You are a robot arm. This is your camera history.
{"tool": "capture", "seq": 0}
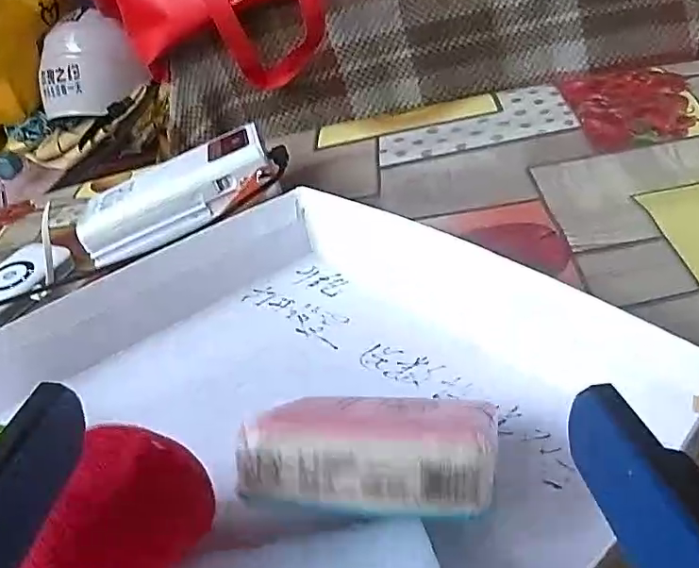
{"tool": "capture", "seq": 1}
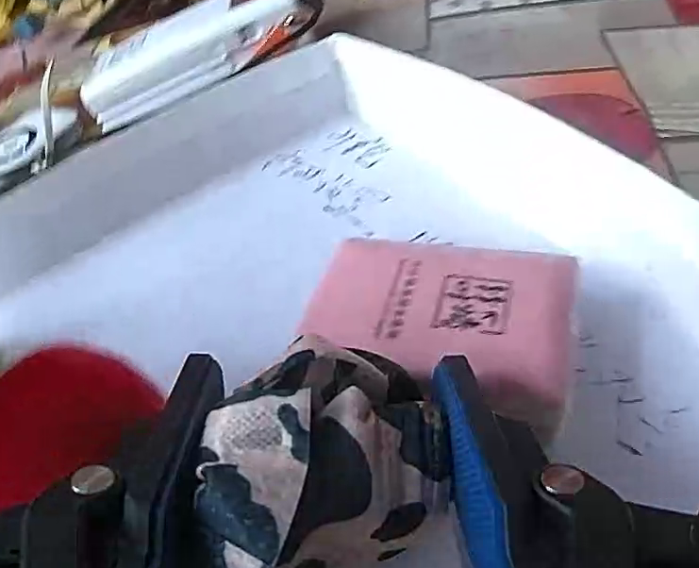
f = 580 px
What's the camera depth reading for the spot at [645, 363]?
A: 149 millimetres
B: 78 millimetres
A
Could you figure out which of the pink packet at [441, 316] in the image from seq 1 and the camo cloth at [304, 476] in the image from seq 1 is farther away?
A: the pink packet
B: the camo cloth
A
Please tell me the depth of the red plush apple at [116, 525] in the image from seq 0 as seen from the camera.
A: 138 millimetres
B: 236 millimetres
A
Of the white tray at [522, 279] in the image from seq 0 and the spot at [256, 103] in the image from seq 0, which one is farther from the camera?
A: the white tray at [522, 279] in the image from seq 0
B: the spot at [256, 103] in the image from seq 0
B
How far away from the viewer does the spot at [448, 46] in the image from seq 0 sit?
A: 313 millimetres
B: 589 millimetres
B
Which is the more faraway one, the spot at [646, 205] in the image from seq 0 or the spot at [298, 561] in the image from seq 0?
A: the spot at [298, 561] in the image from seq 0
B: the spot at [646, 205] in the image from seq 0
B
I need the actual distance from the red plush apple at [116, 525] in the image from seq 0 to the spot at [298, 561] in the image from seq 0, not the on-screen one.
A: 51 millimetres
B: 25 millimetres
A
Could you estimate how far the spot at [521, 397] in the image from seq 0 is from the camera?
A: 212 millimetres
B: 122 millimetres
A
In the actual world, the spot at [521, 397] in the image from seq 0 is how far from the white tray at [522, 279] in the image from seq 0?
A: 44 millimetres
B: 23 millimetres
A
